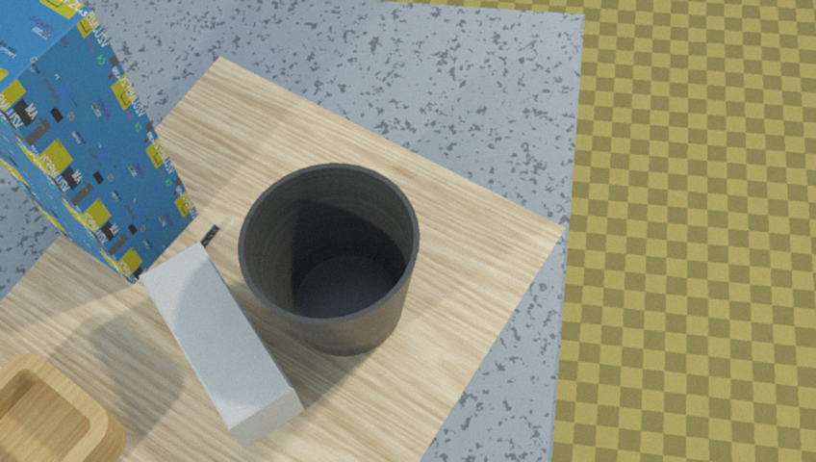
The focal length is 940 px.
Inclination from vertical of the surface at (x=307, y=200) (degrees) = 10
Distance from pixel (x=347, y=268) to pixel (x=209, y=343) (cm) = 9
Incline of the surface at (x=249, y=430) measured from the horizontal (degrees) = 90
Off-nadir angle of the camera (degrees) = 29
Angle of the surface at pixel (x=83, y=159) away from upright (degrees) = 0
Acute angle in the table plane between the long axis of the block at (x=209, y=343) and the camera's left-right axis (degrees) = 56
